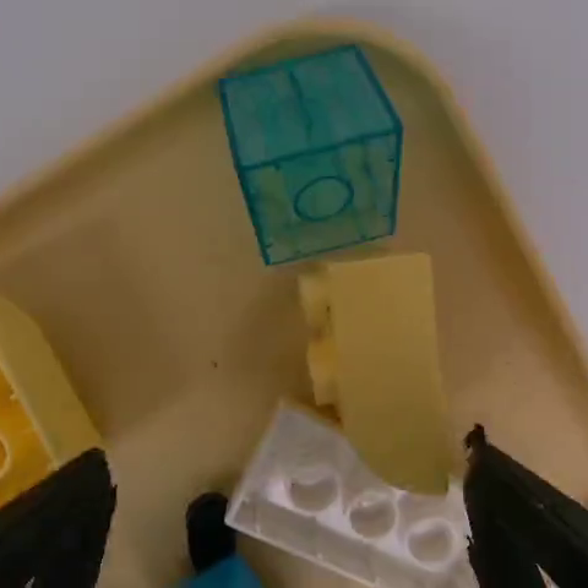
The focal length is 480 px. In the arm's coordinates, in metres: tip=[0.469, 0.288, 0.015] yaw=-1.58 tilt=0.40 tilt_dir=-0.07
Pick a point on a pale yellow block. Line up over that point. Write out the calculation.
Pale yellow block: at (390, 355)
Spot straight below the gripper: (287, 439)
Offset right in the image ≈ 0.020 m
Offset up in the image ≈ 0.024 m
Image right, in the arm's axes = (cos(yaw), sin(yaw)) = (cos(-1.58), sin(-1.58)) = (-0.009, -1.000)
Image up, in the arm's axes = (-sin(yaw), cos(yaw)) = (1.000, -0.009)
Move = offset right × image right + offset up × image up = 0.020 × (-0.009, -1.000) + 0.024 × (1.000, -0.009) = (0.024, -0.020) m
Goal = tip + move = (0.469, 0.288) + (0.024, -0.020) = (0.493, 0.268) m
Distance to move = √(0.024² + (-0.020)²) = 0.031 m
Already lined up (within 0.02 m)? 0.031 ≥ 0.02, so no
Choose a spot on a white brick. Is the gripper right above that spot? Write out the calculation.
White brick: at (314, 491)
Spot straight below the gripper: (287, 439)
Offset right in the image ≈ 0.006 m
Offset up in the image ≈ -0.013 m
Image right, in the arm's axes = (cos(yaw), sin(yaw)) = (cos(-1.58), sin(-1.58)) = (-0.009, -1.000)
Image up, in the arm's axes = (-sin(yaw), cos(yaw)) = (1.000, -0.009)
Move = offset right × image right + offset up × image up = 0.006 × (-0.009, -1.000) + (-0.013) × (1.000, -0.009) = (-0.013, -0.006) m
Goal = tip + move = (0.469, 0.288) + (-0.013, -0.006) = (0.456, 0.282) m
Distance to move = √((-0.013)² + (-0.006)²) = 0.014 m
Lined up (within 0.02 m)? 0.014 < 0.02, so yes
